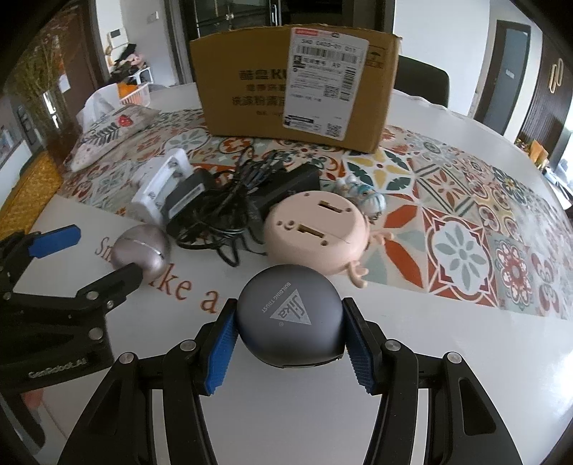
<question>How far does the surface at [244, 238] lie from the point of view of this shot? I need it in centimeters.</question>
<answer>17.8 centimeters</answer>
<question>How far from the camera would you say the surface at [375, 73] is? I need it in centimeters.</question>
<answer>15.3 centimeters</answer>
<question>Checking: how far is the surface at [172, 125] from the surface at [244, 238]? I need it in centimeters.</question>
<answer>33.3 centimeters</answer>
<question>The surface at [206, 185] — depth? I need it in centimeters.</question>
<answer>16.0 centimeters</answer>
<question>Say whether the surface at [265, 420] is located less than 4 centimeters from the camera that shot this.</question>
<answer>No</answer>
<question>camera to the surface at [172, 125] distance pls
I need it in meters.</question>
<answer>0.333 meters</answer>
